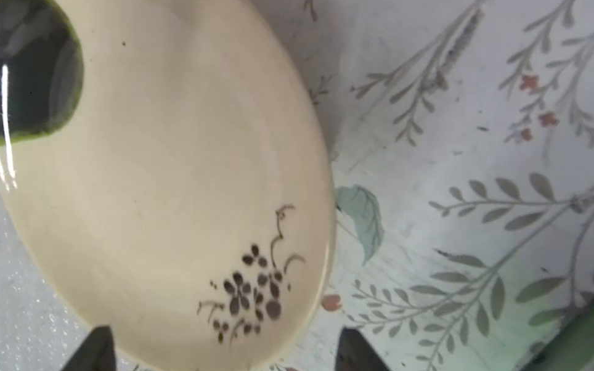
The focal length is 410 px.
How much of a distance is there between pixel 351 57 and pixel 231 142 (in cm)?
4.6

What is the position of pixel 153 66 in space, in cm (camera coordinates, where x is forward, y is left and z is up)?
(13.4, 5.0, 3.8)

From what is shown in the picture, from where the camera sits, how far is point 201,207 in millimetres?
154

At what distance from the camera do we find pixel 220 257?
0.16 m

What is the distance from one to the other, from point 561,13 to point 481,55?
18 mm

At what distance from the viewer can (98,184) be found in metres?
0.16

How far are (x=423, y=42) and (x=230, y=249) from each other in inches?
3.62

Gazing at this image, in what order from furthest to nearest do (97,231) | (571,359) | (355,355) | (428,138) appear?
(97,231), (571,359), (428,138), (355,355)

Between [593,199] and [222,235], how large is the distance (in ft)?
0.36

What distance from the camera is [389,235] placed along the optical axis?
148 mm

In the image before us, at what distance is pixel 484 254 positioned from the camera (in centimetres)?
14.2

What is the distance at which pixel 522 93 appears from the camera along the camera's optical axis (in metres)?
0.12

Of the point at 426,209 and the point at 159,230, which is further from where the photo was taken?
the point at 159,230

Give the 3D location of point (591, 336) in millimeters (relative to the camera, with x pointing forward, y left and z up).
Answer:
(144, -83, -39)

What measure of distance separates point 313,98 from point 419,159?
3.6 centimetres

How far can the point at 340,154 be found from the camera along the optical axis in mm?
140

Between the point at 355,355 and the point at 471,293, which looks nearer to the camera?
the point at 355,355

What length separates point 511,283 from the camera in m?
0.14

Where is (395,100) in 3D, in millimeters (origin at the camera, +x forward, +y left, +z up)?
(127, -28, 24)

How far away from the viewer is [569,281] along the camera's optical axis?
13.9 cm

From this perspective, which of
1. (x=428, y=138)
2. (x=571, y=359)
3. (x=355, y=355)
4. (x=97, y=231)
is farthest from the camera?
(x=97, y=231)

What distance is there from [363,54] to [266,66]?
0.03 metres

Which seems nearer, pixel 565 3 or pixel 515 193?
pixel 565 3
